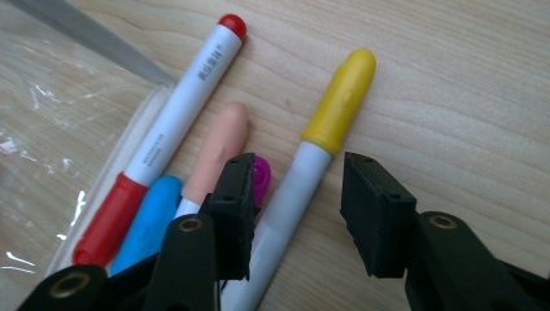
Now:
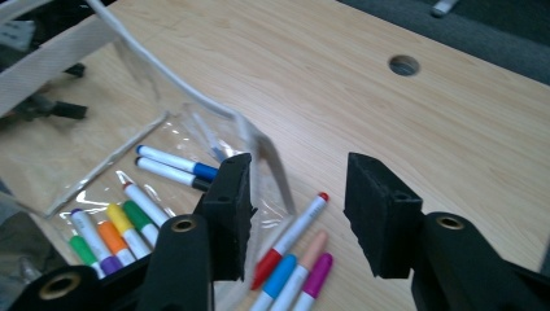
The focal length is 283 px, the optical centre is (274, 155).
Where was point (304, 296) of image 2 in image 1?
hidden
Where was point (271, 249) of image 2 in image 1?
[119, 175]
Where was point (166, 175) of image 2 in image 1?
out of view
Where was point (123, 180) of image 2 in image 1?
out of view
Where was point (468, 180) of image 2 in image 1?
out of view
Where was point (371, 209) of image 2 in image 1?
on the gripper
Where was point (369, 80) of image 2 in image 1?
out of view
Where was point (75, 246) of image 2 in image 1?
out of view
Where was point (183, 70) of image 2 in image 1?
out of view
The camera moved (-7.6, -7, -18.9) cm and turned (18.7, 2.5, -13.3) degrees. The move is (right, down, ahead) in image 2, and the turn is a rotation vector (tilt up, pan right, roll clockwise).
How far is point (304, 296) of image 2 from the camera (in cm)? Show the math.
In image 1: hidden, so can't triangulate
Depth by eye ~ 28.0 cm
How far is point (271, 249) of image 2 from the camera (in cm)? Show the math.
In image 1: (119, 175)
Lens distortion: small
Without the rotation = (119, 175) rotated by (-18.7, -2.5, 13.3) degrees = (81, 232)
Shift in x = 81 - 271 = -190 px
Pixels from centre = 81 - 274 = -193 px
Depth = (focal length * move right - pixels from centre * move ahead) / shift = (283 * (-7.6) - (-193) * (-18.9)) / (-190) = (-2150.8 - 3647.7) / (-190) = -5798.5 / (-190) = 30.5 cm
